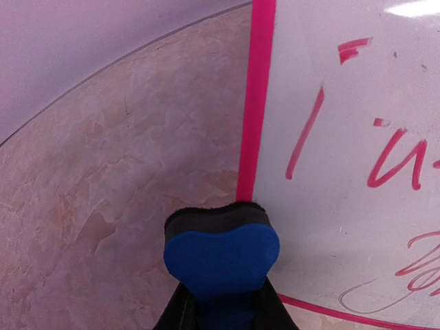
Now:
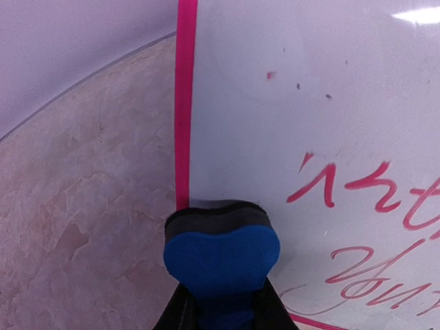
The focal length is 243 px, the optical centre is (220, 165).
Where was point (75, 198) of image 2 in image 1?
[99, 185]
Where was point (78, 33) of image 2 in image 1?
[99, 19]
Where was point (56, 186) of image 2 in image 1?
[78, 174]
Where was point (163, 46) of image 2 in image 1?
[190, 32]
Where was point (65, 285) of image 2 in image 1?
[87, 280]
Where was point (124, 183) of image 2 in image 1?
[155, 167]
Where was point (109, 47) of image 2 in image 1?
[132, 34]
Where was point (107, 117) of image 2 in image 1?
[134, 102]
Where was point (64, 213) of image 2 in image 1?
[87, 202]
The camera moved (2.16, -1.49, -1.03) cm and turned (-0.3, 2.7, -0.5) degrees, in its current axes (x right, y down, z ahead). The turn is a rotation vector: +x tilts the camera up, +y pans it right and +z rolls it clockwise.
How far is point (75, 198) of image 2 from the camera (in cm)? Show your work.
Same point in image 1: (99, 185)
Lens distortion: too large to triangulate
Estimated depth ~ 19.5 cm
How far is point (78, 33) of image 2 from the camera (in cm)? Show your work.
Same point in image 1: (99, 19)
Lens distortion: too large to triangulate
Estimated depth ~ 23.7 cm
